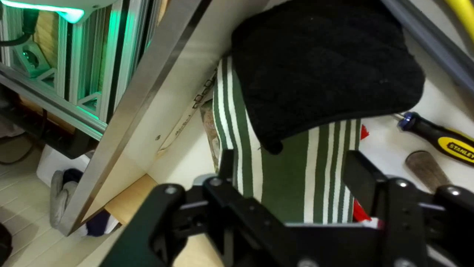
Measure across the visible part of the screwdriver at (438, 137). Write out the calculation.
Actual span ≈ 2.3 cm
Edge pixels: (434, 147), (444, 127)
Apparent span = √((444 - 434)² + (147 - 127)²) = 22 px
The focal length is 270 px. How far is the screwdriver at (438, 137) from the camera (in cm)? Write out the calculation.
Depth = focal length · actual span / apparent span = 270 · 2.3 / 22 = 28.2 cm
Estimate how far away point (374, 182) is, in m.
0.13
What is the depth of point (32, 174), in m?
1.70
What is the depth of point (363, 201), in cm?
14.0
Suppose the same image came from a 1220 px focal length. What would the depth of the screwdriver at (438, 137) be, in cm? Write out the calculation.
Depth = focal length · actual span / apparent span = 1220 · 2.3 / 22 = 127.5 cm
